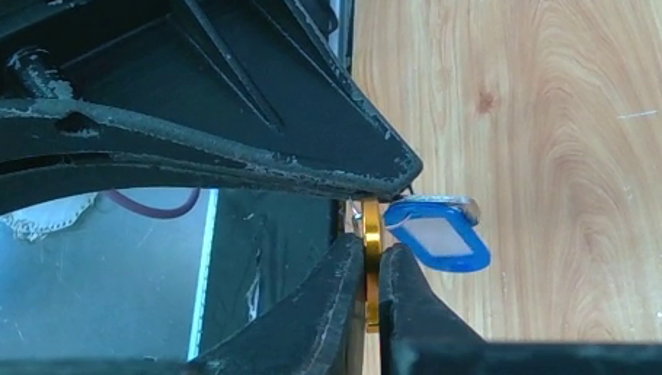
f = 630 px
**Question:** please estimate depth for point <402, 224>
[1] 6 inches
[2] 3 inches
**Answer:** 1

**Question:** From the camera's point of view, is point <568, 237> more than 30 inches away?
[1] Yes
[2] No
**Answer:** 2

**Question:** I'd like the distance from the camera to point <202, 53>.
[1] 4 inches
[2] 6 inches
[3] 3 inches
**Answer:** 2

**Question:** How much distance lies between point <507, 284> and point <402, 224>, point to point?
[1] 9 inches
[2] 18 inches
[3] 34 inches
**Answer:** 1

**Question:** how far between point <160, 317> and point <202, 53>
[1] 16 inches
[2] 34 inches
[3] 70 inches
**Answer:** 1

**Question:** Compare the depth of point <160, 317> and point <507, 173>. Which is farther?
[1] point <160, 317>
[2] point <507, 173>
**Answer:** 1

**Question:** Given point <507, 284> and point <373, 151>, return the one farther from the camera.
[1] point <507, 284>
[2] point <373, 151>
**Answer:** 1

